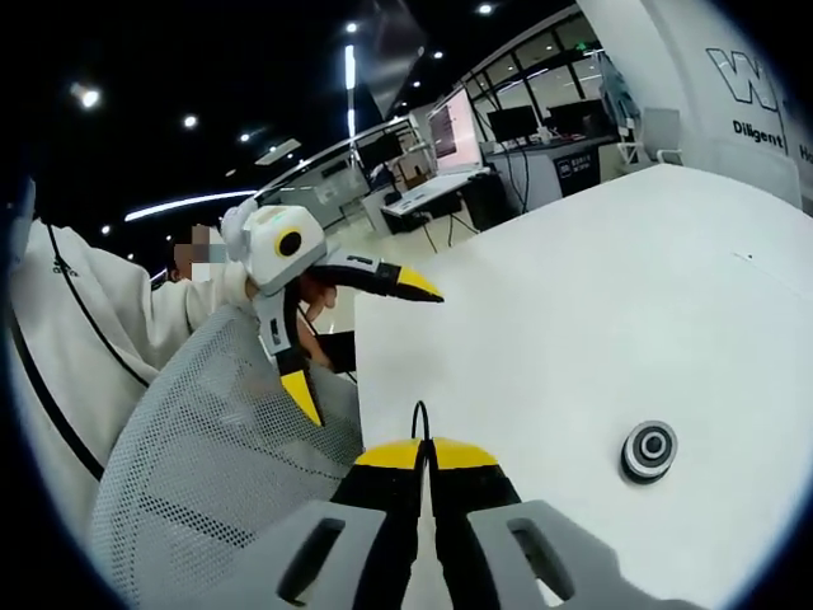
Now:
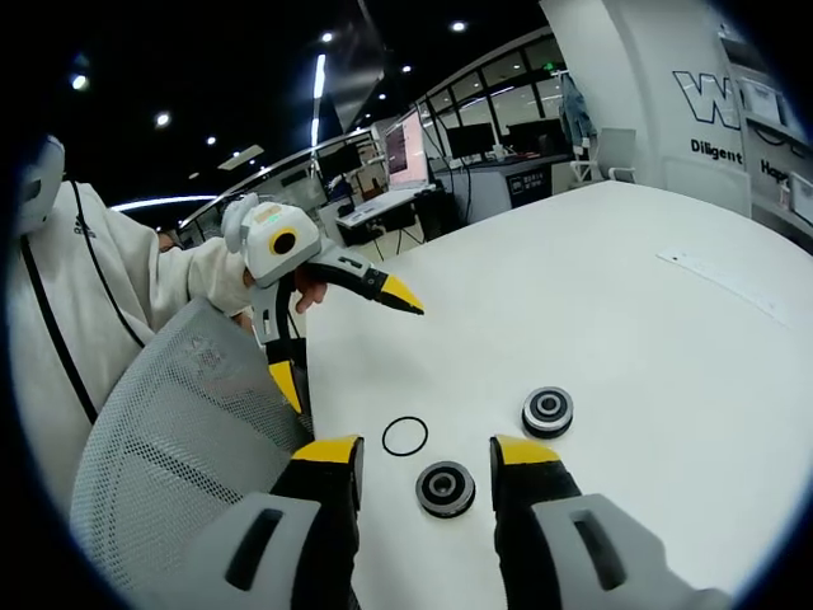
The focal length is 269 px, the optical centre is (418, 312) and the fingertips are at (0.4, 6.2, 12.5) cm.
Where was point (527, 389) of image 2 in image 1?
[627, 423]
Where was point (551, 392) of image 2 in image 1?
[656, 428]
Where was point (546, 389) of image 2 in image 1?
[650, 425]
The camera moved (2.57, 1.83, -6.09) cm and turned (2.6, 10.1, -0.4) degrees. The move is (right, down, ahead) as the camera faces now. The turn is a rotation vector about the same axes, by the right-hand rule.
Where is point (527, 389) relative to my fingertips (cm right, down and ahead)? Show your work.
In image 1: (627, 423)
Lens distortion: too large to triangulate
Estimated depth ~ 22.9 cm
Right of the camera ~ 10.1 cm
Down from the camera ~ 7.2 cm
Offset = (right, down, depth) - fingertips = (10.1, 7.2, 22.9) - (0.4, 6.2, 12.5) = (9.7, 1.0, 10.4) cm
Is that point where the fingertips would close? no
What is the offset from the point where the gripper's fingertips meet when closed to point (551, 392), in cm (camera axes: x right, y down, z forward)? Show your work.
In image 1: (656, 428)
Lens distortion: too large to triangulate
Estimated depth ~ 19.7 cm
Right of the camera ~ 11.0 cm
Down from the camera ~ 6.6 cm
Offset = (right, down, depth) - fingertips = (11.0, 6.6, 19.7) - (0.4, 6.2, 12.5) = (10.6, 0.4, 7.2) cm
Is that point where the fingertips would close? no
